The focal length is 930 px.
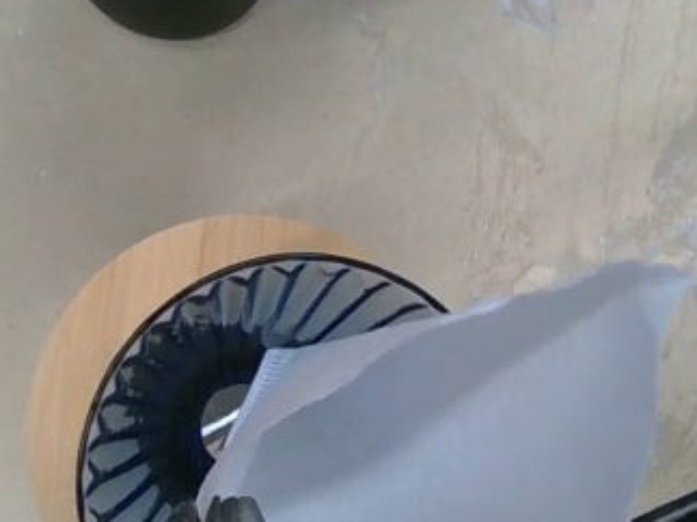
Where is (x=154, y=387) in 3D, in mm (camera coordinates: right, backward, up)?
(-45, -208, -29)

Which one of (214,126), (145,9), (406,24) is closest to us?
(145,9)

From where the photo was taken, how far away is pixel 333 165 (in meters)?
0.410

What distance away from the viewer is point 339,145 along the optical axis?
41.2 cm

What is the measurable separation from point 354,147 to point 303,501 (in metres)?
0.276

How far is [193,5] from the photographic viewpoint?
0.370m

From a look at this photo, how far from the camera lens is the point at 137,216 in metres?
0.382

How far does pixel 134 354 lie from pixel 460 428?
68 millimetres

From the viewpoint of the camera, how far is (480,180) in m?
0.432

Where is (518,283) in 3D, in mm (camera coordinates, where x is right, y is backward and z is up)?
(77, -438, -11)

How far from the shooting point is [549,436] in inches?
6.36

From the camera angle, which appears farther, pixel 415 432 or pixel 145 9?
pixel 145 9

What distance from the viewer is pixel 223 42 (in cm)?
39.7

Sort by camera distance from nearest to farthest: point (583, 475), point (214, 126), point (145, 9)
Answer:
point (583, 475), point (145, 9), point (214, 126)

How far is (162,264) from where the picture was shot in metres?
0.245

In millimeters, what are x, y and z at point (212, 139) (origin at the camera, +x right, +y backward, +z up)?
(-58, -394, 51)

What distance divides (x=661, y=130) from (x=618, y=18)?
2.22 inches

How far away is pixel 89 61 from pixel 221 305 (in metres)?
0.216

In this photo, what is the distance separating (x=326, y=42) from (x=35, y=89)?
125 mm

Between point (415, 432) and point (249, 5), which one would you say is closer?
point (415, 432)

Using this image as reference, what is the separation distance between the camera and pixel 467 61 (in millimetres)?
432

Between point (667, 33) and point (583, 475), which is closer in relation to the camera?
point (583, 475)

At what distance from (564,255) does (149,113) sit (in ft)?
0.658
